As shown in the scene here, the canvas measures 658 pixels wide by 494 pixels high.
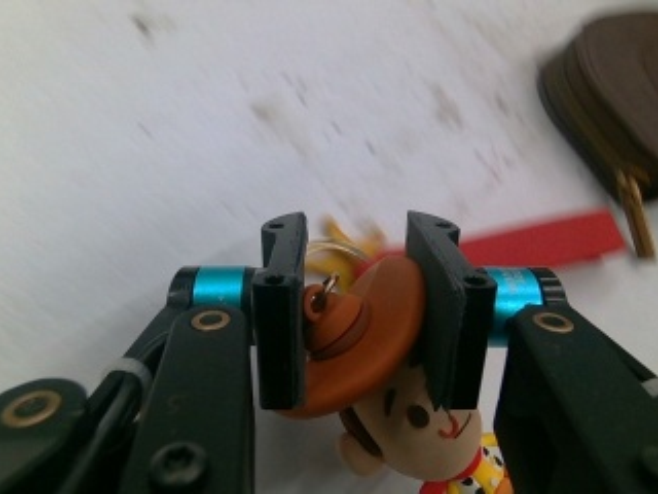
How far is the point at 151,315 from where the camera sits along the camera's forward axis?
0.370ft

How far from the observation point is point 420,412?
0.09 meters

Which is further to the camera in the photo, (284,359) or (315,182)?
(315,182)

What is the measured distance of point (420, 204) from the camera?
0.16 metres

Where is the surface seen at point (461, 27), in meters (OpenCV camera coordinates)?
(0.062, -0.102, 0.208)

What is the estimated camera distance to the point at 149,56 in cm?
14.5

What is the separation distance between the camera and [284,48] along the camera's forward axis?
0.17 m

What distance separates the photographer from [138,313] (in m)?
0.11

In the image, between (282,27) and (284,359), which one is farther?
(282,27)

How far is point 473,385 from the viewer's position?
3.16 inches

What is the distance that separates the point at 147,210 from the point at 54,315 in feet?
0.12

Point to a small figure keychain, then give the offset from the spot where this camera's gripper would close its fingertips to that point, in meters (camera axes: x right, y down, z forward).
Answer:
(375, 340), offset (0.002, 0.011, -0.027)

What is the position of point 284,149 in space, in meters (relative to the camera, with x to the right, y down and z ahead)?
(-0.015, -0.032, 0.147)

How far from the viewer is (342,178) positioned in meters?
0.15

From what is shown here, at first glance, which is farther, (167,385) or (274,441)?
(274,441)

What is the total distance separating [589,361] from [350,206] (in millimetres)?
91

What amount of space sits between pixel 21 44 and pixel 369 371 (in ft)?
0.46
